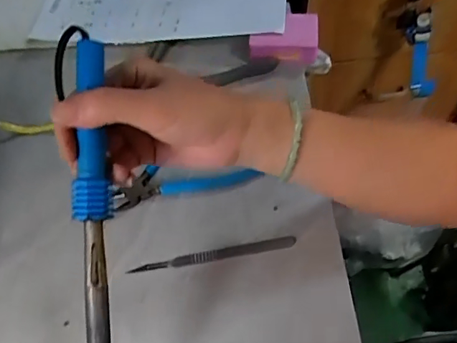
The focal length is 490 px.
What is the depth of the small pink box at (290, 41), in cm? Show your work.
Edges: (249, 39), (318, 39)
True size ≈ 7.8 cm
Apparent size = 318 - 249 = 69 px
Depth = focal length × true size / apparent size = 490 × 7.8 / 69 = 55.4 cm
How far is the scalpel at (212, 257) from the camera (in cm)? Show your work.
Edges: (128, 271), (296, 240)
True size ≈ 14.8 cm
Apparent size = √((296 - 128)² + (271 - 240)²) = 171 px
Depth = focal length × true size / apparent size = 490 × 14.8 / 171 = 42.4 cm
